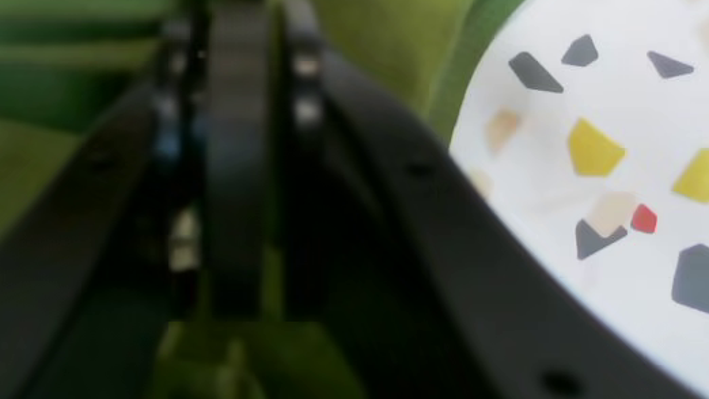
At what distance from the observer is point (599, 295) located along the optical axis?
173mm

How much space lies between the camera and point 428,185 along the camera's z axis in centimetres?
8.4

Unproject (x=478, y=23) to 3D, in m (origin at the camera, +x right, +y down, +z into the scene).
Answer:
(0.027, -0.039, 0.168)

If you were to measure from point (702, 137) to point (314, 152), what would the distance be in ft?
0.367

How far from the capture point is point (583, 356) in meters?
0.066

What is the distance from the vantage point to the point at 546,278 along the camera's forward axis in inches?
2.90

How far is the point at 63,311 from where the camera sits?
6.3 centimetres

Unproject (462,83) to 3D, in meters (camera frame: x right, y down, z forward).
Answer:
(0.023, -0.026, 0.169)

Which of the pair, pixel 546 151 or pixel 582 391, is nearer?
pixel 582 391

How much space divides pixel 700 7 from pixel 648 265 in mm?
58

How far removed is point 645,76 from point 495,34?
0.034m

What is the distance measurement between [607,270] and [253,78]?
0.108m

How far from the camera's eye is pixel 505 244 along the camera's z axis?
7.7 centimetres

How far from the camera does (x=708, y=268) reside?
174 millimetres

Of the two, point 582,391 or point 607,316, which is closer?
point 582,391

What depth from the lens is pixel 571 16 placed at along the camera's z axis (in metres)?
0.170

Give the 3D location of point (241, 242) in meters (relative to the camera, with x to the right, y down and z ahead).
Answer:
(-0.015, 0.005, 0.095)

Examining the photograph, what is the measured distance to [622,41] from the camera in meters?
0.171

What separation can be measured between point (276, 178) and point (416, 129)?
0.019 m

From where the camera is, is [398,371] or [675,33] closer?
[398,371]
